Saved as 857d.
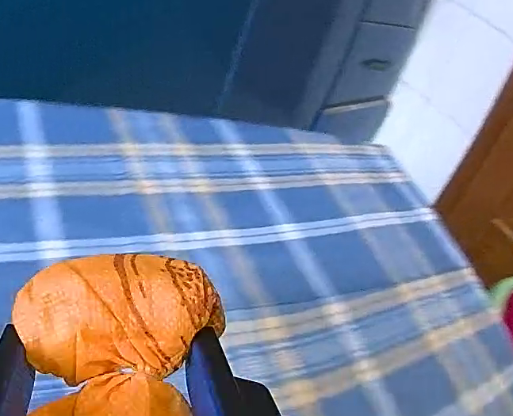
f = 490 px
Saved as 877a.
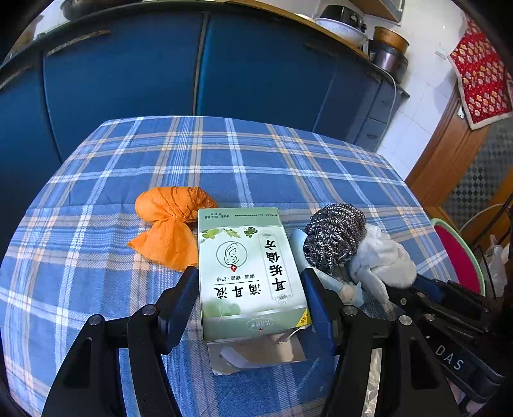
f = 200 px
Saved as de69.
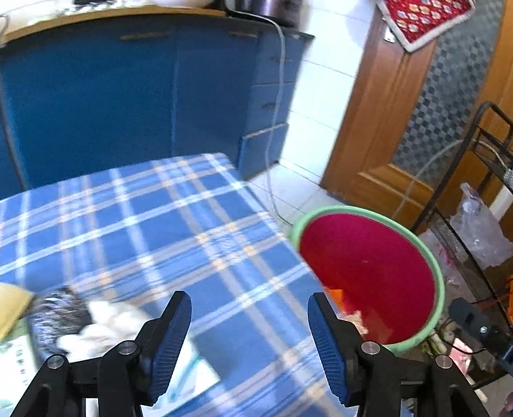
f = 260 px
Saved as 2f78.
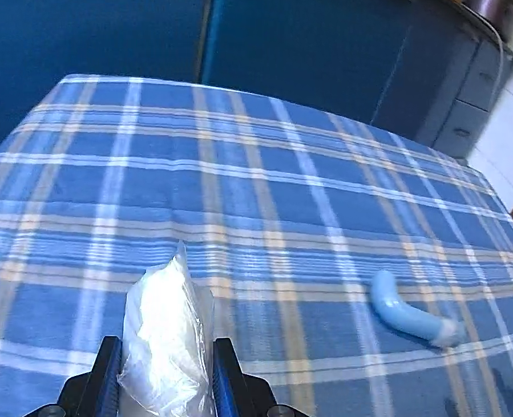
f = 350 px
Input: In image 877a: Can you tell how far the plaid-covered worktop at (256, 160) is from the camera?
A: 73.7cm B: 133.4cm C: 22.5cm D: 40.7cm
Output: C
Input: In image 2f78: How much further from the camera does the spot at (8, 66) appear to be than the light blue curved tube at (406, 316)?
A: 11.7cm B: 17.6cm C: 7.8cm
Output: B
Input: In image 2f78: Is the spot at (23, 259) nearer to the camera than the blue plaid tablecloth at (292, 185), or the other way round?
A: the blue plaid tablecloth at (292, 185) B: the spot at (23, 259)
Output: B
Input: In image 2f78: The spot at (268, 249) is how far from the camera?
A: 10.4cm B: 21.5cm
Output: B
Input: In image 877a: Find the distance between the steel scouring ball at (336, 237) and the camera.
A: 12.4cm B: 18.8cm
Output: A
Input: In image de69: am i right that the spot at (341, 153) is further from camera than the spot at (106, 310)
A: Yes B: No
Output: A
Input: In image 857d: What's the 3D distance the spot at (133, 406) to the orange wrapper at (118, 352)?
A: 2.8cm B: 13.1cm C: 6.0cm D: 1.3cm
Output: D
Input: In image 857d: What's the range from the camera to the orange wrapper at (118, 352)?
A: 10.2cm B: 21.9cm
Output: A
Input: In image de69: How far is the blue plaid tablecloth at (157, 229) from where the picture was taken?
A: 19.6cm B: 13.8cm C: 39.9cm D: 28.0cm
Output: D
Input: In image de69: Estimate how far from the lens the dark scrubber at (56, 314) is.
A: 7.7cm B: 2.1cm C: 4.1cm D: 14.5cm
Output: D
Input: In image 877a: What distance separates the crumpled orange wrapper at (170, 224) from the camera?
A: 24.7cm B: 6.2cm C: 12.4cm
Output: C
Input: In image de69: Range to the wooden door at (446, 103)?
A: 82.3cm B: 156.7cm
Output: A
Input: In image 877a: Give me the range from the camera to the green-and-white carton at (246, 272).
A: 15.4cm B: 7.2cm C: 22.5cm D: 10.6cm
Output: D
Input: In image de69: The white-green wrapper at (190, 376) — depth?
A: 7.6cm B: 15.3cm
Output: B
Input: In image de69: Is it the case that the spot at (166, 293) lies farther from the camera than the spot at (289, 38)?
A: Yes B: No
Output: B
